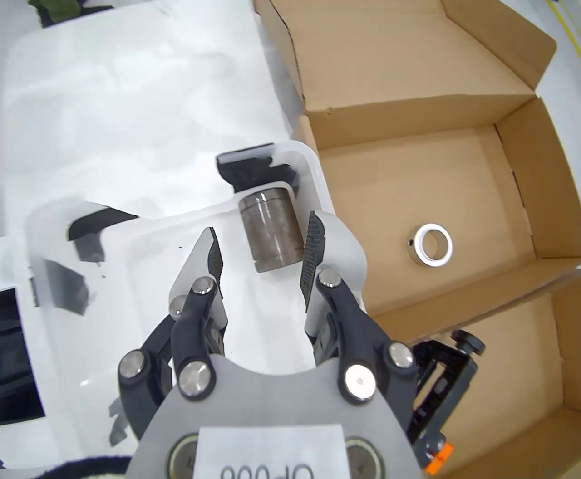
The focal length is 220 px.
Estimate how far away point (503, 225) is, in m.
0.27
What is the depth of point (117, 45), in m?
0.25
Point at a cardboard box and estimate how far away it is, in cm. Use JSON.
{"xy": [426, 122], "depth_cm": 24.4}
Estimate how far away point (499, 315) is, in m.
0.25
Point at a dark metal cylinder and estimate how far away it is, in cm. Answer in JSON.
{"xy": [269, 218], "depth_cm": 18.9}
